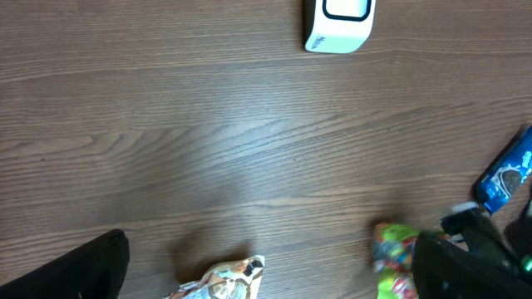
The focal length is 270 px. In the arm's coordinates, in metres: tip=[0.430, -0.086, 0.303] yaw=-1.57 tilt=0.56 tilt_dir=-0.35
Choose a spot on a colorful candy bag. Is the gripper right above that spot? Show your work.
Colorful candy bag: pixel (229, 281)
Where the gripper would land: (222, 186)
Offset right in the picture ≈ 0.009 m
Offset up in the picture ≈ -0.118 m
Picture right, in the arm's axes = (cos(yaw), sin(yaw)) = (cos(-1.57), sin(-1.57)) = (0.001, -1.000)
Picture up, in the arm's axes = (-sin(yaw), cos(yaw)) = (1.000, 0.001)
Move = offset right * picture right + offset up * picture up = 0.009 * (0.001, -1.000) + (-0.118) * (1.000, 0.001) = (-0.118, -0.009) m
Goal = tip + move = (0.430, -0.086) + (-0.118, -0.009) = (0.312, -0.095) m
Length of the move = sqrt((-0.118)^2 + (-0.009)^2) = 0.118 m
Lined up (within 0.02 m)? 0.118 >= 0.02, so no
